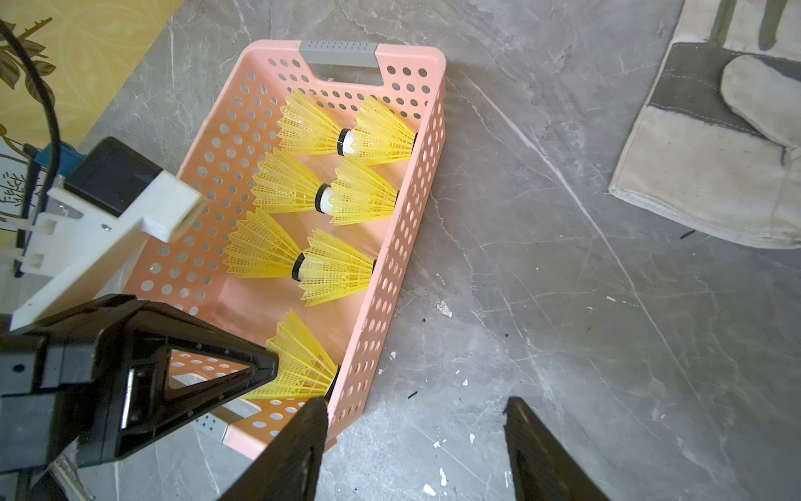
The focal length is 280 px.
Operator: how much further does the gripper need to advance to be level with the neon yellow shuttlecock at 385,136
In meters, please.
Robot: 0.228 m
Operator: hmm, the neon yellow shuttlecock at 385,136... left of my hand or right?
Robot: left
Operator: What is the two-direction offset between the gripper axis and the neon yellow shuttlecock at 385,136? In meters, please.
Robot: left 0.026 m / up 0.060 m
